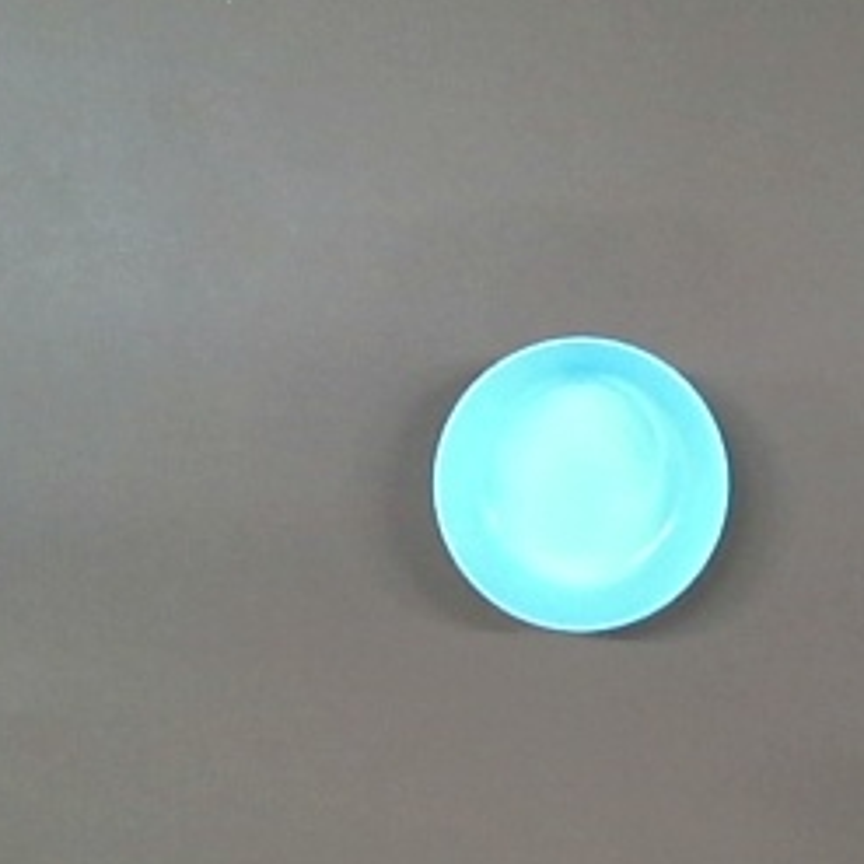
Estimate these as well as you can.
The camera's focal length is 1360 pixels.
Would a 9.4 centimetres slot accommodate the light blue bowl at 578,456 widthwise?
nope

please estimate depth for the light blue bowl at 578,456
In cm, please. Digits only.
59.1

